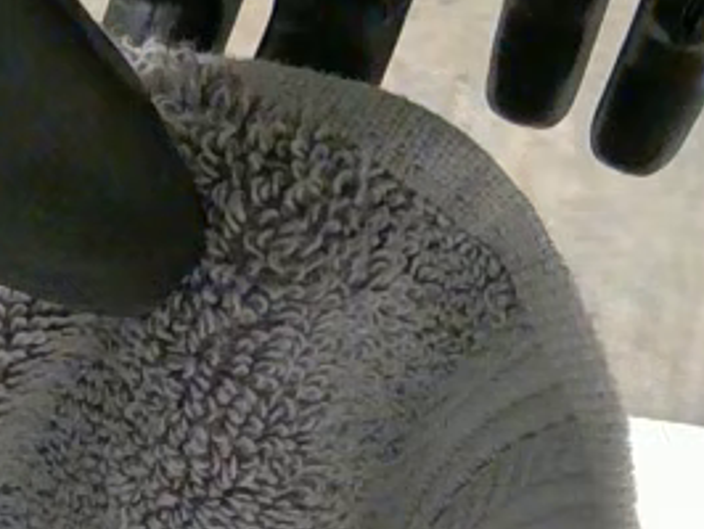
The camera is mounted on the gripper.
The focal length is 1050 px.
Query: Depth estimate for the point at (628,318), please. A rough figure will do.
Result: approximately 683 mm
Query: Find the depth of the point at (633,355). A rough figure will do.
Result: approximately 684 mm
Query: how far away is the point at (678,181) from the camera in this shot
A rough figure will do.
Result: approximately 657 mm
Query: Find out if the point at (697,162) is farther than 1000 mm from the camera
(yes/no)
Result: no
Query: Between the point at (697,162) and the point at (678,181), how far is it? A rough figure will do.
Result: approximately 14 mm
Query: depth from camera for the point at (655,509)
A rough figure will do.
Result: approximately 539 mm
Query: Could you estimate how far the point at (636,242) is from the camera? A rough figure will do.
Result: approximately 675 mm
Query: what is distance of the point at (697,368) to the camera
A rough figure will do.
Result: approximately 665 mm
